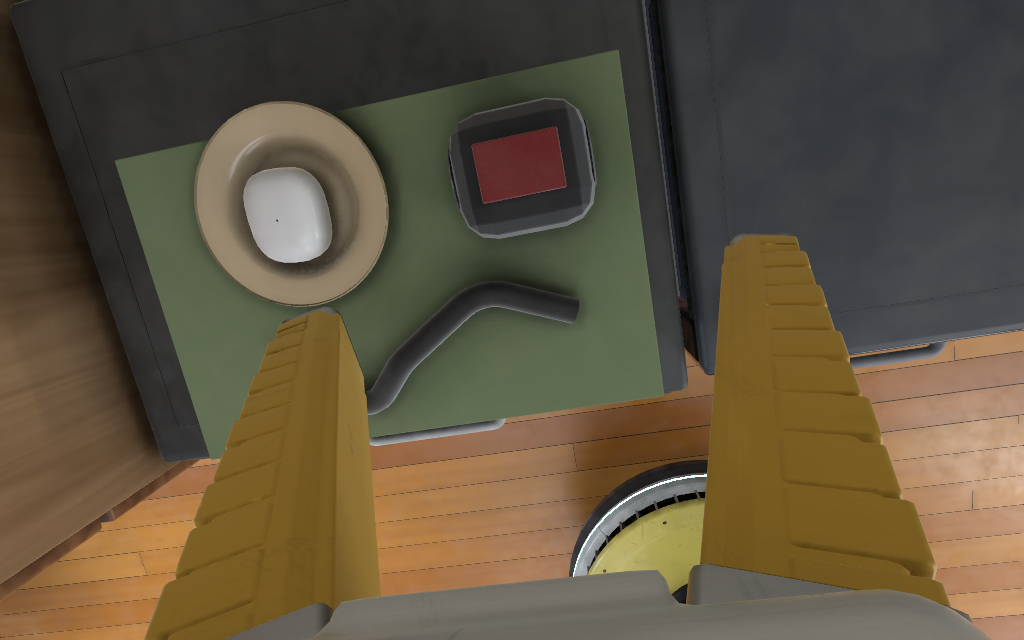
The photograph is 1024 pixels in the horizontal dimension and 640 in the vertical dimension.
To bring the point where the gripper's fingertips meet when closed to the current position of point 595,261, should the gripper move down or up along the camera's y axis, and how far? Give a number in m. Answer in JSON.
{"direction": "up", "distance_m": 0.033}

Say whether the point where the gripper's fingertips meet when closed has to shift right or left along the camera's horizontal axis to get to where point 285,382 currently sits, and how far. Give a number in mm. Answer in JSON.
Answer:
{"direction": "left", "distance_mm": 60}

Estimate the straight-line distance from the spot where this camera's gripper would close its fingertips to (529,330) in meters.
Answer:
0.162

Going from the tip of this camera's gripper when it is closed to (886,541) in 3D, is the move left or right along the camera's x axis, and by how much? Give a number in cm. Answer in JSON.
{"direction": "right", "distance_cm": 3.5}

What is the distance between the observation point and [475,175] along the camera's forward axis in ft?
0.881

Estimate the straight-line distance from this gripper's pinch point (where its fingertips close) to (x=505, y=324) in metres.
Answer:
0.162

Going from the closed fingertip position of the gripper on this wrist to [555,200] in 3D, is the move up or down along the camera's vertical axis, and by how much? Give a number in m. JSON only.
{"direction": "up", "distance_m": 0.059}

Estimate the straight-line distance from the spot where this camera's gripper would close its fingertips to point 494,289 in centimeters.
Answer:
13.6

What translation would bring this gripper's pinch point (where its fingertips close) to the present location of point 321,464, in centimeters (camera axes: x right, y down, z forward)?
(-4.1, 2.9, -7.3)

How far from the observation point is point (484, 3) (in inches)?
15.62

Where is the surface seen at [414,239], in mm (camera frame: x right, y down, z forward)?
(-61, -50, 324)

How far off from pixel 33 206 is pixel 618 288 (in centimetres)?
49.4

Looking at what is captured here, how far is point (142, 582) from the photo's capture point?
1246 millimetres

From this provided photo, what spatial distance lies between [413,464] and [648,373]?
89.1 centimetres

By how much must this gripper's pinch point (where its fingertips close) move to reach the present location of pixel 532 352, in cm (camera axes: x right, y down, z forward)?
(0.7, 2.4, 16.4)

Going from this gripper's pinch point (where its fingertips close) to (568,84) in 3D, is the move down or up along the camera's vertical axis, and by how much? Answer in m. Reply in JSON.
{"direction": "up", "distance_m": 0.132}

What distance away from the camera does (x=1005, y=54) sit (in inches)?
14.45

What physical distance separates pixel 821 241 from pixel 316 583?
17.24 inches

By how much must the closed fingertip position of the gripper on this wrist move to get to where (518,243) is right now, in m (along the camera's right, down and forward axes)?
(-0.002, -0.044, 0.151)

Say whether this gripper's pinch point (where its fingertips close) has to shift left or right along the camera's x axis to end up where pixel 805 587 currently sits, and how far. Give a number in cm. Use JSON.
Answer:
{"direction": "right", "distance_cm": 2.4}
